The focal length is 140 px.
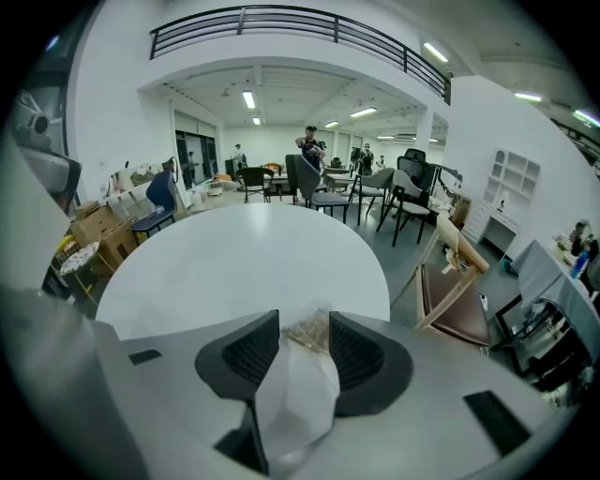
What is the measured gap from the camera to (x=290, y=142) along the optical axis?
5289 mm

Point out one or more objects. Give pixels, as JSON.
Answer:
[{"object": "chair", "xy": [456, 293]}, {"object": "wrapper", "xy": [301, 338]}]

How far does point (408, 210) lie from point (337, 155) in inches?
208.96

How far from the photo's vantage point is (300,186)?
1430 millimetres

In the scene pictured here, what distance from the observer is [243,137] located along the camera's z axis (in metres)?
4.85

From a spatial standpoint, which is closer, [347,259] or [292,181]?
[347,259]

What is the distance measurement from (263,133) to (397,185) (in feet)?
19.14

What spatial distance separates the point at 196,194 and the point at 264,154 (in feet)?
12.52

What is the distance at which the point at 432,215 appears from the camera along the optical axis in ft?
7.10

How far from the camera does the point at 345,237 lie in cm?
29.7

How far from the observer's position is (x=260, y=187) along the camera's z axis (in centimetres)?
192.5

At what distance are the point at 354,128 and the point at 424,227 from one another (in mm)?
5050

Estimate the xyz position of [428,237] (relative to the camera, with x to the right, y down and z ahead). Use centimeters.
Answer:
(198.6, -7.2, 178.2)

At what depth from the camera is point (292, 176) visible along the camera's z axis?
1769 mm

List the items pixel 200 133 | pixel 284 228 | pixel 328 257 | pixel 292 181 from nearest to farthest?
pixel 328 257
pixel 284 228
pixel 292 181
pixel 200 133

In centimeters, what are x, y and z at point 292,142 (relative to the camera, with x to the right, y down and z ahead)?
(-43.0, -424.8, 532.5)

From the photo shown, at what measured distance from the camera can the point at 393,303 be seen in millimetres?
837

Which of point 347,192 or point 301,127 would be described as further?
point 301,127
